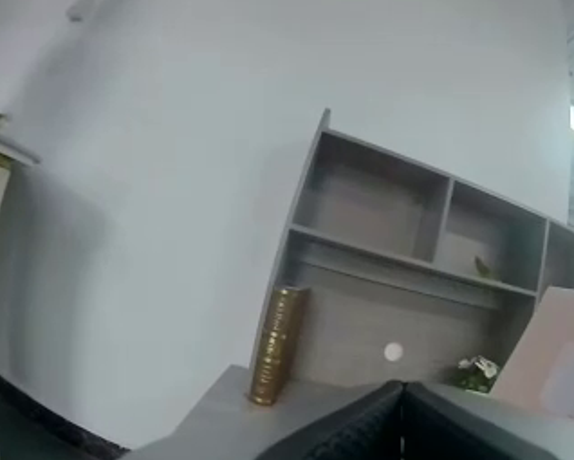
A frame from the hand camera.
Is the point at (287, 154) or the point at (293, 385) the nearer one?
The point at (293, 385).
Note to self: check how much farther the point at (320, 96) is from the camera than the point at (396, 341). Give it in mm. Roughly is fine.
127 mm.
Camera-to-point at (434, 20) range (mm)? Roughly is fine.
750 mm.
